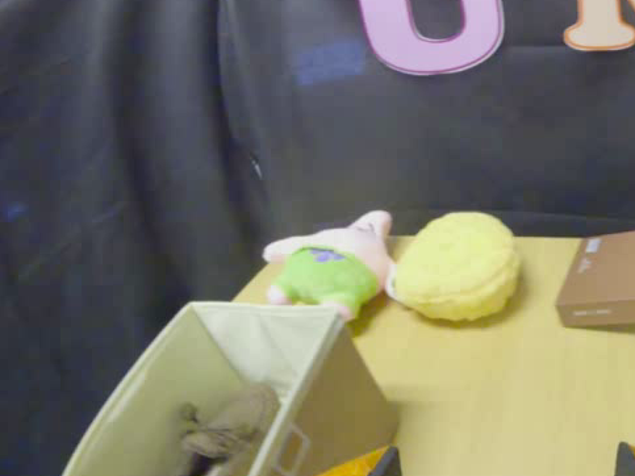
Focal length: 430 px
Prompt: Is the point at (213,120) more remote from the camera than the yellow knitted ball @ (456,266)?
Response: Yes

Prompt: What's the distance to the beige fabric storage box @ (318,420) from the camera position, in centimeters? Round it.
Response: 30

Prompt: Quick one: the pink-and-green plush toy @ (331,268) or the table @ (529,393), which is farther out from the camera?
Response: pink-and-green plush toy

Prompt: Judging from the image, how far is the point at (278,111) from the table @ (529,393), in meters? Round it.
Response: 0.82

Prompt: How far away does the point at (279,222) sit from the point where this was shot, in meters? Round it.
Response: 1.04

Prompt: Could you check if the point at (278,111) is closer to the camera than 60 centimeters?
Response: No

